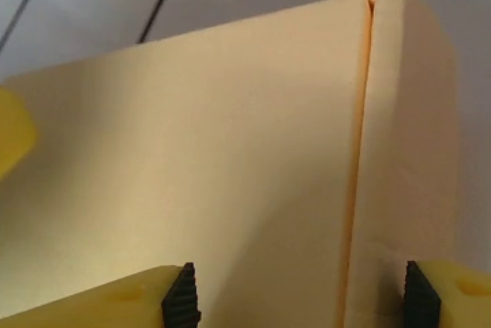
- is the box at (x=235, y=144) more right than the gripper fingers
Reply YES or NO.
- NO
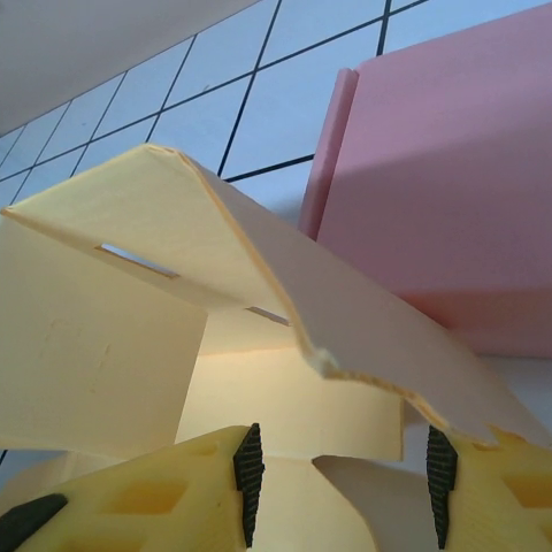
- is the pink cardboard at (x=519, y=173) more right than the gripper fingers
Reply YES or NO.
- YES
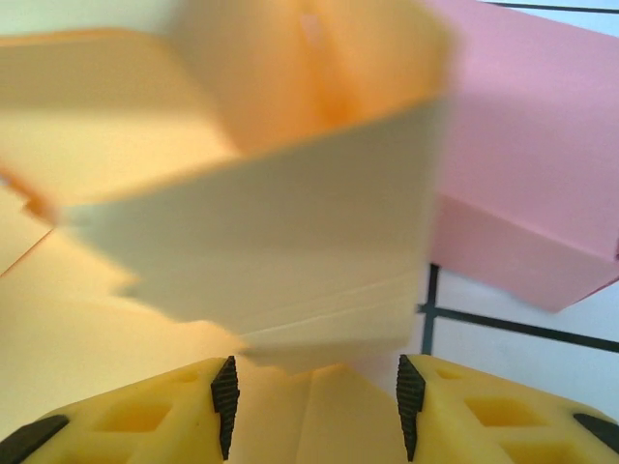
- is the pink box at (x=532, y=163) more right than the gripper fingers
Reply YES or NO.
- YES
